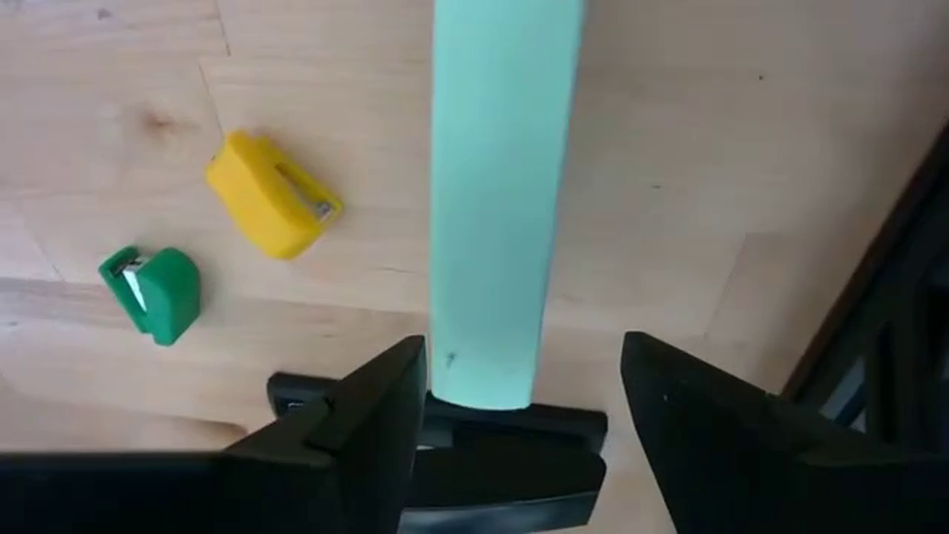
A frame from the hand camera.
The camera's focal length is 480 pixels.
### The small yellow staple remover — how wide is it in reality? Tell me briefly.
About 2.6 cm.

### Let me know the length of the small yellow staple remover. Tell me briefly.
I'd guess 3.7 cm.

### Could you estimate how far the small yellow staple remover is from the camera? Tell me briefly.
The small yellow staple remover sits about 14.3 cm away.

